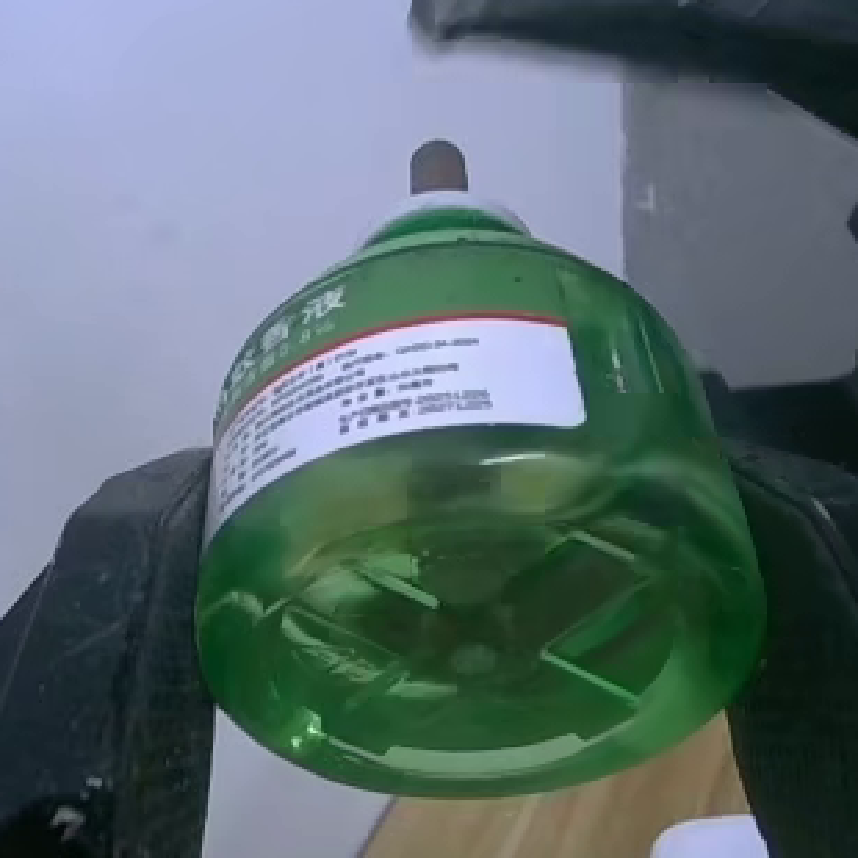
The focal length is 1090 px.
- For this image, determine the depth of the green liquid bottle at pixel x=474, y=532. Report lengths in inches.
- 2.8 in.
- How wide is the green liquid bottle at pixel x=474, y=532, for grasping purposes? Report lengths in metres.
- 0.046 m.
